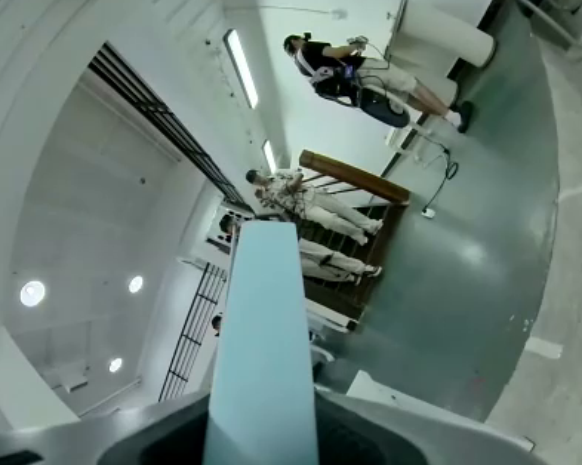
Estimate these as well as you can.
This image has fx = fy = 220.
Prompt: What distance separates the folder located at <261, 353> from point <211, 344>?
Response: approx. 7.18 m

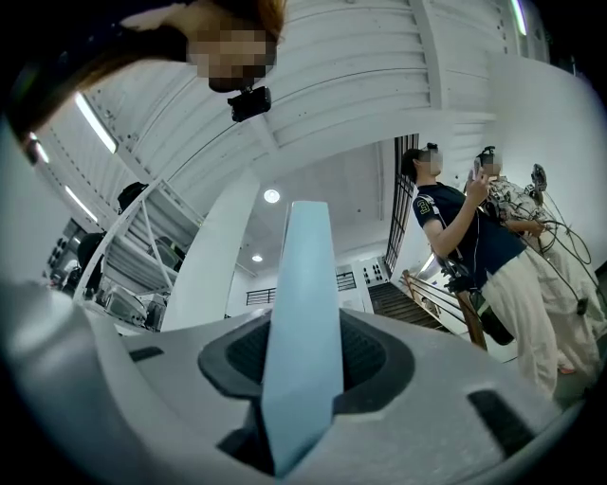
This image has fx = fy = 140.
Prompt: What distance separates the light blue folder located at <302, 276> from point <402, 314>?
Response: approx. 3.97 m

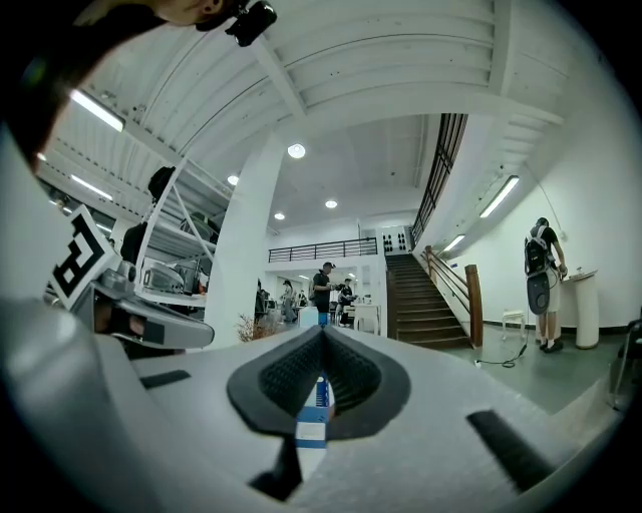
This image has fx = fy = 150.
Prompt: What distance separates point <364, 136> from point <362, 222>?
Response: approx. 4.08 m

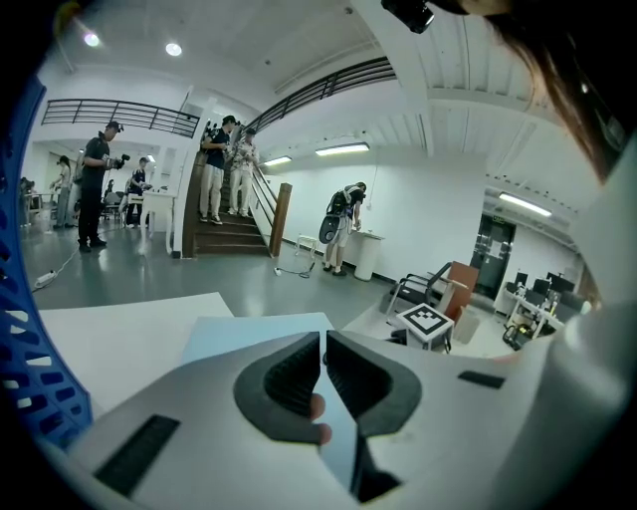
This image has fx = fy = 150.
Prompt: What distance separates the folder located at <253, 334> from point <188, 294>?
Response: approx. 1.21 m

